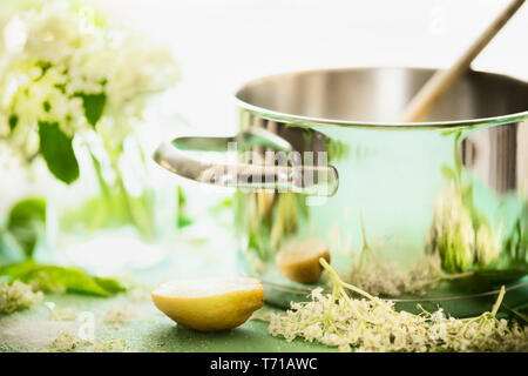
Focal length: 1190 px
Query: What distance is the green leaf seen at (x=58, y=152) from the camera at?
Result: 92.4 centimeters.
Query: How long would a straight line from the pot handle seen at (x=245, y=172) to the point at (x=344, y=214) be?
Result: 7.8 centimeters.
Query: Depth estimate for the pot handle seen at (x=245, y=172), please.
Result: 83.9 centimeters.
Query: Could you work out the distance between the green leaf seen at (x=58, y=152) and the elderflower stem seen at (x=340, y=281)?
Result: 25.4 centimeters.
